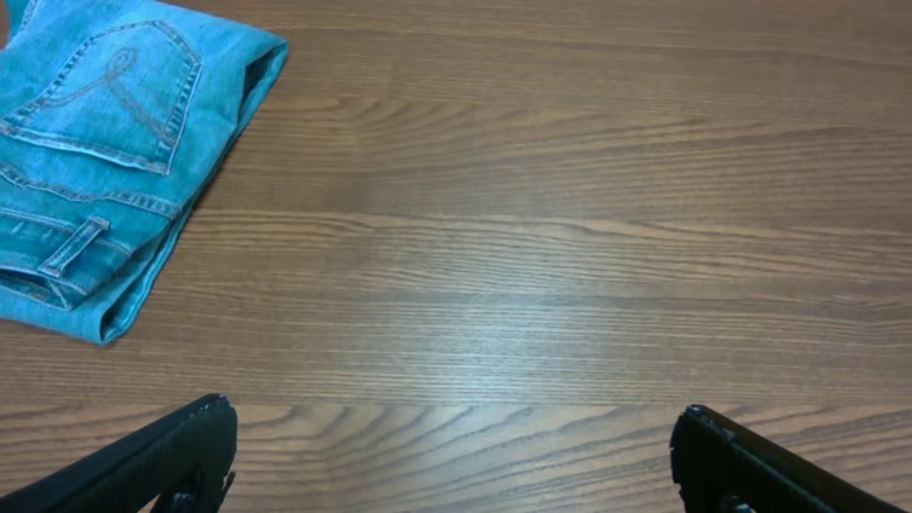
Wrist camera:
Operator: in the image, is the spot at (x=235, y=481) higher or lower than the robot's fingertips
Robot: lower
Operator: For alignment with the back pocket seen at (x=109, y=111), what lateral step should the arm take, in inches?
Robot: 10.8 inches left
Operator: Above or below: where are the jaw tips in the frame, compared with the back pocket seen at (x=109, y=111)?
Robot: below
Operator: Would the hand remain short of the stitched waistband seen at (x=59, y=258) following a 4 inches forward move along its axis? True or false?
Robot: true
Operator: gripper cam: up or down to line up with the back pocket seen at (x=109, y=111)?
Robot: up
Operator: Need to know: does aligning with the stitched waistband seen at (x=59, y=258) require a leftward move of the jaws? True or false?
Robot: true
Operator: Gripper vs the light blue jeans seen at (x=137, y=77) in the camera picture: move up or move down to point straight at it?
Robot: up
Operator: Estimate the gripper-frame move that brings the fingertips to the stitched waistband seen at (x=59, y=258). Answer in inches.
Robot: 10.4 inches left; 2.4 inches down; 7.9 inches forward
